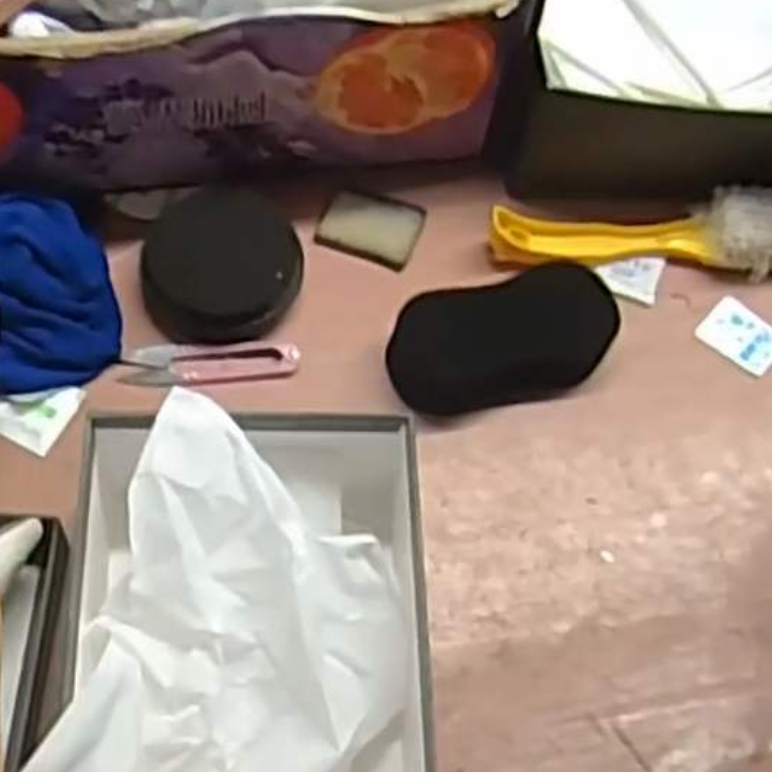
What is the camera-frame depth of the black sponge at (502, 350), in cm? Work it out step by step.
Edges: (386, 369), (620, 313)
True span parallel to the image plane ≈ 13.7 cm
Span in the image = √((620 - 386)² + (369 - 313)²) = 241 px
Focal length ≈ 1130 px
Distance = focal length × true span / span in the image = 1130 × 13.7 / 241 = 64.2 cm
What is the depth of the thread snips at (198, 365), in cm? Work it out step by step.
Edges: (117, 367), (300, 361)
True span parallel to the image plane ≈ 10.5 cm
Span in the image = √((300 - 117)² + (367 - 361)²) = 183 px
Distance = focal length × true span / span in the image = 1130 × 10.5 / 183 = 64.8 cm
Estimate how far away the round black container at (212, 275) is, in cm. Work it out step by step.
Edges: (140, 266), (304, 266)
True span parallel to the image plane ≈ 9.7 cm
Span in the image = 304 - 140 = 164 px
Distance = focal length × true span / span in the image = 1130 × 9.7 / 164 = 66.8 cm
